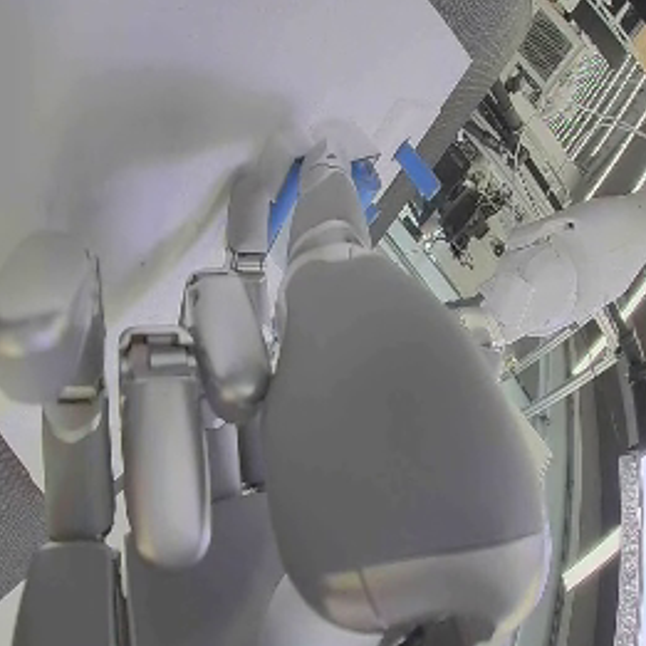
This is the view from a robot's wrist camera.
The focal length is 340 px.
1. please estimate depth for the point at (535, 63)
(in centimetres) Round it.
193 cm.
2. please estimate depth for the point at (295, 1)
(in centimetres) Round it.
8 cm.
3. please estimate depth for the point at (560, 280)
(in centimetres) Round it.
34 cm.
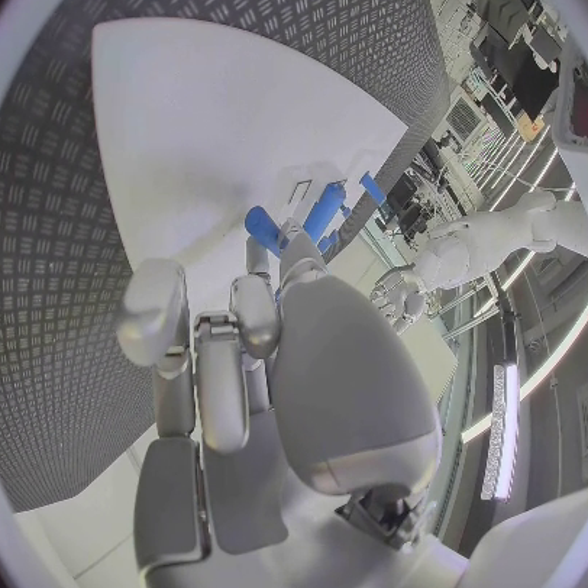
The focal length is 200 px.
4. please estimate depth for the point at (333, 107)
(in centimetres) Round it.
12 cm.
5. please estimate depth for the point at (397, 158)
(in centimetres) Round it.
35 cm.
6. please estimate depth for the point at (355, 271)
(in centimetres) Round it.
127 cm.
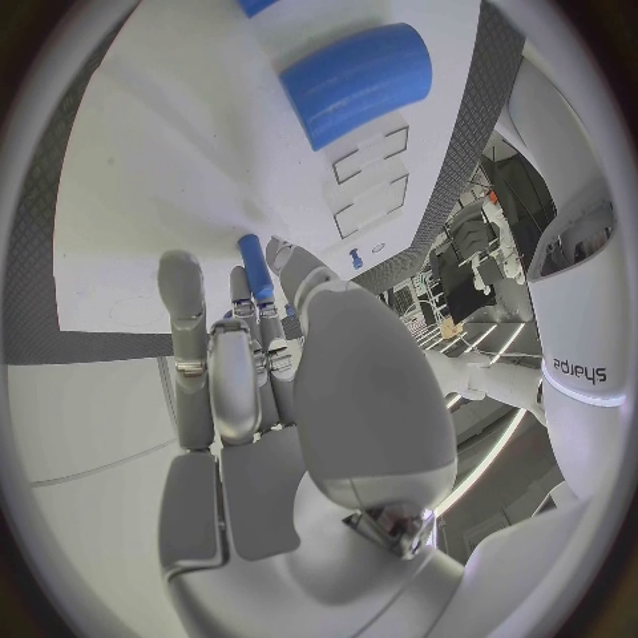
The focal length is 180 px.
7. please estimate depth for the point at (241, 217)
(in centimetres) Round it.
12 cm.
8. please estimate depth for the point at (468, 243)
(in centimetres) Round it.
118 cm.
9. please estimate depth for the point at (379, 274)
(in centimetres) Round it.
42 cm.
